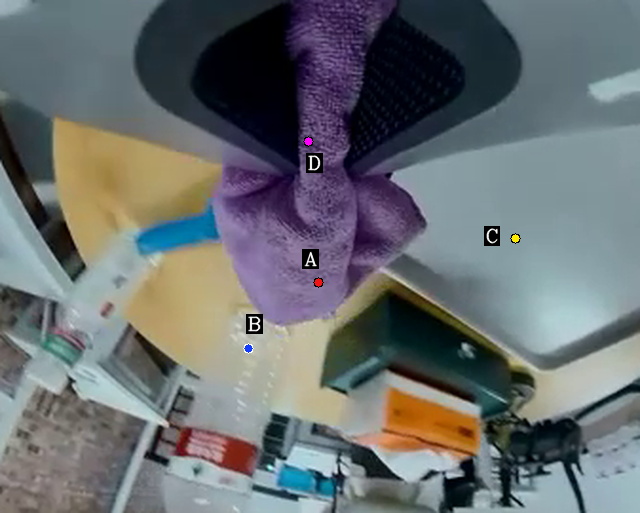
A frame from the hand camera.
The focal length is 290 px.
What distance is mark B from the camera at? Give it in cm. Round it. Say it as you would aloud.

Thirty-six centimetres.

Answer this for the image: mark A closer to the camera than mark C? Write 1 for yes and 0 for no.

1

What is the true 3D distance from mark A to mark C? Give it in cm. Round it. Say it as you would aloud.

Twenty-one centimetres.

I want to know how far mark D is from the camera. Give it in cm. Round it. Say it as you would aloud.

Ten centimetres.

